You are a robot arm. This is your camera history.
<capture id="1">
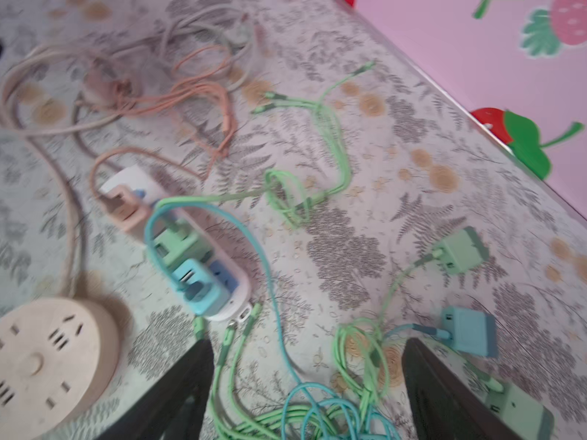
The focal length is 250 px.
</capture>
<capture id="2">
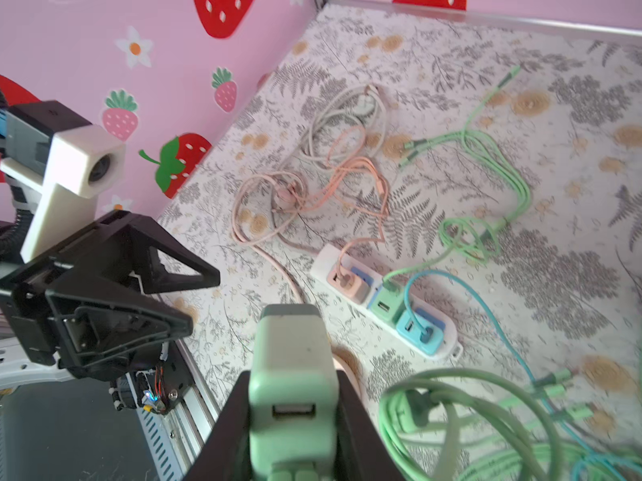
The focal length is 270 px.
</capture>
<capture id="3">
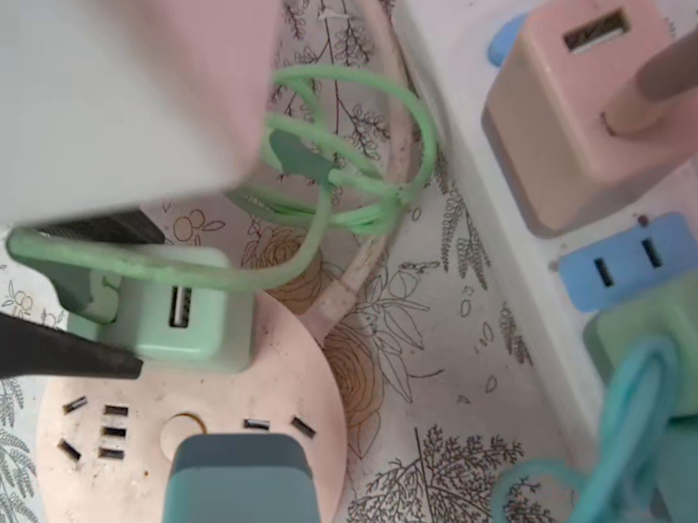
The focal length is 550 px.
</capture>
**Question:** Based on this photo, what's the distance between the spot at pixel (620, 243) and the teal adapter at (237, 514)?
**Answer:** Approximately 13.0 cm.

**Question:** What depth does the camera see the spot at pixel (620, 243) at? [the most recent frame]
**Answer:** Approximately 16.6 cm.

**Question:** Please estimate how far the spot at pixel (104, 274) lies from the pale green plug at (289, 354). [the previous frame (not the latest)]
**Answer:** Approximately 18.0 cm.

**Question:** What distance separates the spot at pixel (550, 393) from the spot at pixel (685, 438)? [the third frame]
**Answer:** Approximately 5.1 cm.

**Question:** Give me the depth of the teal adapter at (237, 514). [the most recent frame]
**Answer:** Approximately 8.0 cm.

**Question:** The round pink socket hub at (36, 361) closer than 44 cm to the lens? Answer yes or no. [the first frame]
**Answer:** Yes.

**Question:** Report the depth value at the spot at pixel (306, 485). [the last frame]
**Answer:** Approximately 9.0 cm.

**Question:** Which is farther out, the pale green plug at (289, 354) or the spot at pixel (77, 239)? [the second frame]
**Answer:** The spot at pixel (77, 239).

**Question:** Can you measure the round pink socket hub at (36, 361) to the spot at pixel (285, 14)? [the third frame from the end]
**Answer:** Approximately 52.5 cm.

